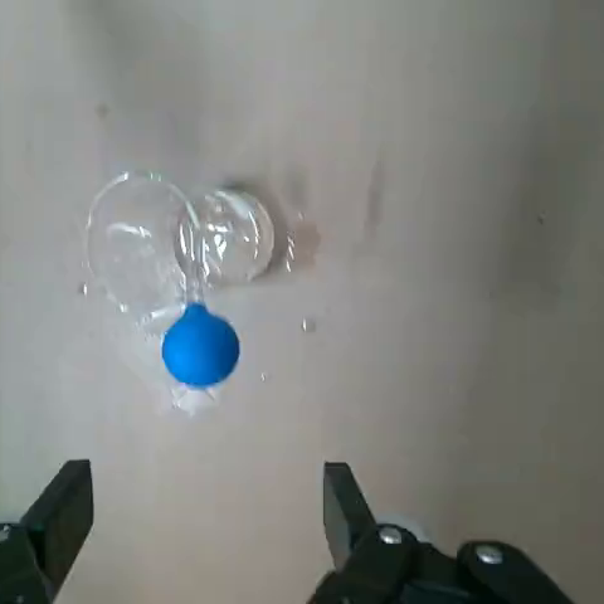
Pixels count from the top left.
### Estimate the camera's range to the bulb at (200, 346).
I'd say 20.5 centimetres.

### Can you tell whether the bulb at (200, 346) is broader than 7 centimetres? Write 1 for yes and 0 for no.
0

